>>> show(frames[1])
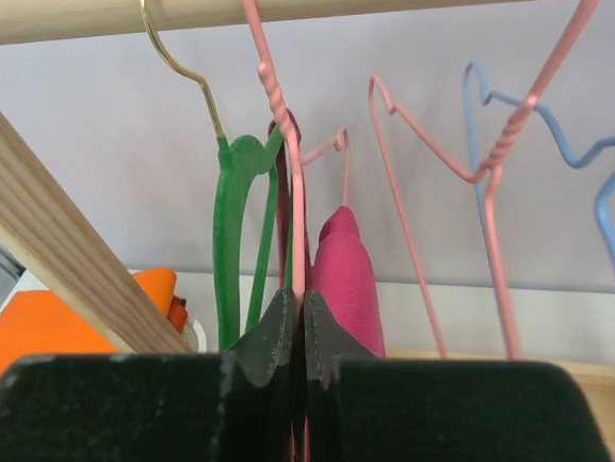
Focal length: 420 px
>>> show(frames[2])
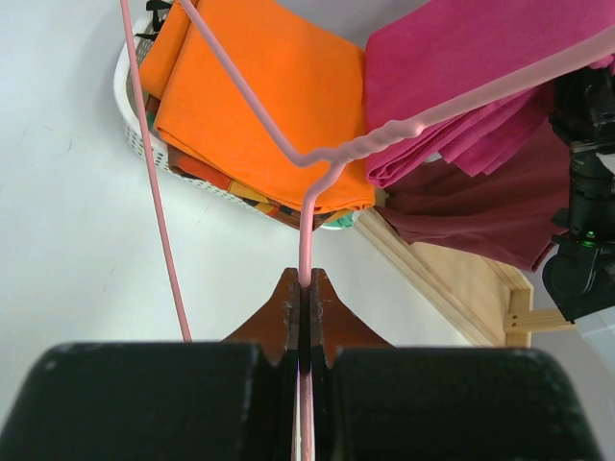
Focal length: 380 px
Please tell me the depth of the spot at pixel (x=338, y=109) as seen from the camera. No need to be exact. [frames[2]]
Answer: approximately 468 mm
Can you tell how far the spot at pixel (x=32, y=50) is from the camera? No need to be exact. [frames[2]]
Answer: approximately 414 mm
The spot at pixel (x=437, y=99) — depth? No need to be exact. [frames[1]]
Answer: approximately 433 mm
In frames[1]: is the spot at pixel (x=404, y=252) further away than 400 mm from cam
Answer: yes
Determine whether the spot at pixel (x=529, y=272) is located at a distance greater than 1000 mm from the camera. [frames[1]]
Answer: no
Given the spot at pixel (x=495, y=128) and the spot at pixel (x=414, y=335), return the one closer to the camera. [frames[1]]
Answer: the spot at pixel (x=495, y=128)
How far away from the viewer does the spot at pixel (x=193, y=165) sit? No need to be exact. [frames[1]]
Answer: approximately 577 mm
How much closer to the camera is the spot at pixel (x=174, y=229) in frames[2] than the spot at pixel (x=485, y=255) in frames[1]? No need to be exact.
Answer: 178 mm
